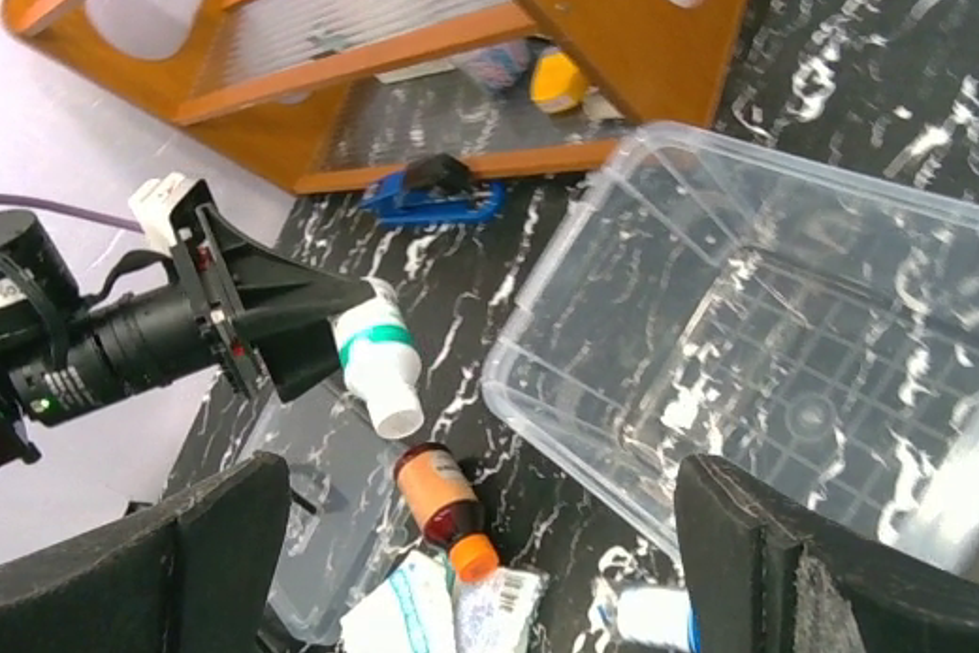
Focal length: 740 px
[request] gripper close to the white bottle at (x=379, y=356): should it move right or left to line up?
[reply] Left
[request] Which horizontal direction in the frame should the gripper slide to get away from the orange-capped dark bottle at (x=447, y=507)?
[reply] Right
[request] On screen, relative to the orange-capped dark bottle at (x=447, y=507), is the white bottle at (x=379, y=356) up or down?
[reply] Up
